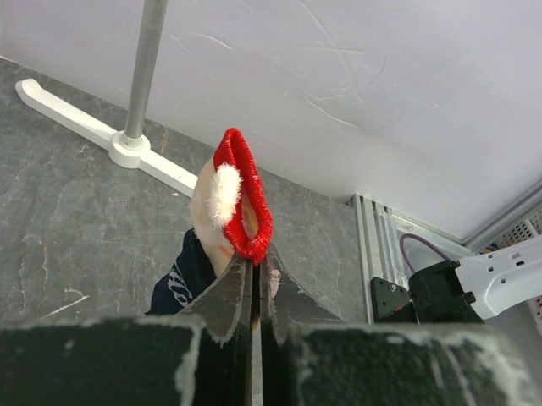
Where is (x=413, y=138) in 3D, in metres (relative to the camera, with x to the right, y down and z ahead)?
(0.258, -0.118, 0.669)

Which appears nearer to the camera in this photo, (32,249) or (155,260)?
(32,249)

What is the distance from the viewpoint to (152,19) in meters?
0.404

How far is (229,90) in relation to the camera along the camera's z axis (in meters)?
0.636

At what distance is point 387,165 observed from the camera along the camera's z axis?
714 mm

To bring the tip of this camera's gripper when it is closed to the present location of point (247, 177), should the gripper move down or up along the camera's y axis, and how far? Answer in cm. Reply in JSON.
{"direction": "up", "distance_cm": 2.9}

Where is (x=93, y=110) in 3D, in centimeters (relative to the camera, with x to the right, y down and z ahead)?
(-29.2, -15.3, 59.3)

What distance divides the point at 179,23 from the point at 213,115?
0.163 m

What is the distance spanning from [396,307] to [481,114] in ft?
1.171

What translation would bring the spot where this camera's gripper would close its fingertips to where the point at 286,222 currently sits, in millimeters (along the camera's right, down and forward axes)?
(31, 14, 468)

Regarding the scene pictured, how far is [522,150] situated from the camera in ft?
2.186

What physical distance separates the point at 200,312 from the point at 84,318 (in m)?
0.362

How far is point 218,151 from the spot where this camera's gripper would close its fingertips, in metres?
0.044

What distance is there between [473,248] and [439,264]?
42.0 centimetres

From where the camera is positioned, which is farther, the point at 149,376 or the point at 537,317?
the point at 537,317

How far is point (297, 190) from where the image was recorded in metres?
0.692

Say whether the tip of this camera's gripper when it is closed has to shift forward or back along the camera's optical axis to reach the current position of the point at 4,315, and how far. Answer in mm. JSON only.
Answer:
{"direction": "forward", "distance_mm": 198}

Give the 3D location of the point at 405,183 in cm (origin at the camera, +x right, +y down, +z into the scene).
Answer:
(26.8, -4.0, 73.9)

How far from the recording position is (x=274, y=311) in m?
0.080

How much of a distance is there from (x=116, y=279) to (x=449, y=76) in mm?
573

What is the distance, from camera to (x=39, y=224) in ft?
1.390

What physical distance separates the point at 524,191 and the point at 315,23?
52.9cm

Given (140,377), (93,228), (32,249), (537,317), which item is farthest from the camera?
(537,317)

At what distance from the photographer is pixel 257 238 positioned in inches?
5.02

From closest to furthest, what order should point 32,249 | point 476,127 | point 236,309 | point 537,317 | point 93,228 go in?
point 236,309, point 32,249, point 93,228, point 476,127, point 537,317

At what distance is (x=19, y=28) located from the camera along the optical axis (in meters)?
0.591

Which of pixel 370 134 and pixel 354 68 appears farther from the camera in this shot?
pixel 370 134
